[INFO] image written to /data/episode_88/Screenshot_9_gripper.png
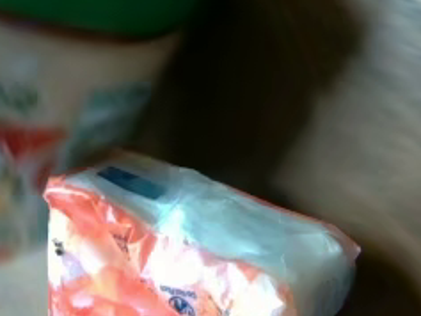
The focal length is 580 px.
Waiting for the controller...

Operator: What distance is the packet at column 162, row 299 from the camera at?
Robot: Its depth is about 8.8 centimeters.
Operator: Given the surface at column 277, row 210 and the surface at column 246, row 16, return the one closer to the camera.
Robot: The closer one is the surface at column 277, row 210.
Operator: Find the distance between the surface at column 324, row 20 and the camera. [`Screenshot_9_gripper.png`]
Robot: Looks like 10.3 centimeters.
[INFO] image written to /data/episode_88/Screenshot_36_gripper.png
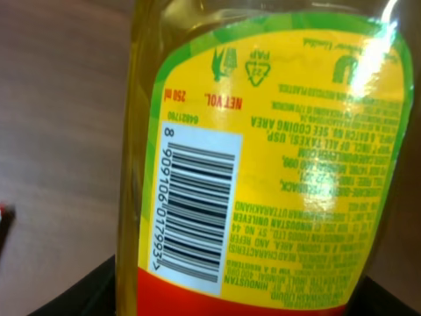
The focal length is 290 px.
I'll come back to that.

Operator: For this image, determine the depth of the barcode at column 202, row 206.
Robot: Around 5.7 centimeters.
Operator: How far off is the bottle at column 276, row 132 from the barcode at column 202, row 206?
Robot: 2.1 centimeters
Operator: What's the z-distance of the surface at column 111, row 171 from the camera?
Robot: 28.9 centimeters, roughly.
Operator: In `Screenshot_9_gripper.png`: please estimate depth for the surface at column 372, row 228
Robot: I'd say 10.0 centimeters.
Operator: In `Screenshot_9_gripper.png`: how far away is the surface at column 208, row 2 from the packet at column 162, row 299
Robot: Close to 6.5 centimeters.
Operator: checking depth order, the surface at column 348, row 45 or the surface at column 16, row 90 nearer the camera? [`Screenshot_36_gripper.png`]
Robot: The surface at column 348, row 45, by the look of it.
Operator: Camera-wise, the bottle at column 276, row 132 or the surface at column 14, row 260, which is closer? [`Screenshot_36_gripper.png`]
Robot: The bottle at column 276, row 132 sits closer.
